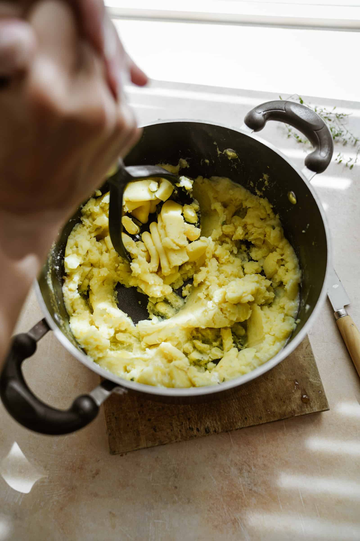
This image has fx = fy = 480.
Please give distance of the mashed potato seen at x=194, y=260 from the pot interior seen at x=241, y=172. In centimeters, please.
10.2 cm

How far off is the spot at pixel x=355, y=186 from whoever took this picture in centimeters?
54.1 cm

Estimate the camera's range to the pot rim seen at x=230, y=382. In centimeters, please.
35.1 cm

Tell me the distance from the camera to the wooden cutting board seen at x=218, y=414. In centimeters, please.
43.7 cm

Camera-to-pot interior seen at x=241, y=172 range in centimeters?
48.9 cm

Is the camera more than 31 cm away from the spot at pixel x=286, y=443? Return a boolean.
true

In this picture, how far from the camera is the black pot handle seen at x=301, y=124 in centimeters?
42.9 cm

How much distance separates the camera from the mashed potato seen at x=194, y=260 in centimeters?
48.4 cm

